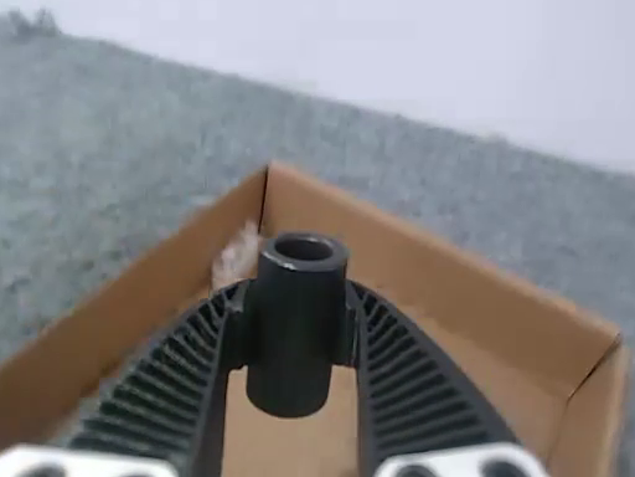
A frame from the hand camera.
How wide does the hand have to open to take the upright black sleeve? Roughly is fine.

2 cm.

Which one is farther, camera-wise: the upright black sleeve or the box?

The box.

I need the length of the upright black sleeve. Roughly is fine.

4 cm.

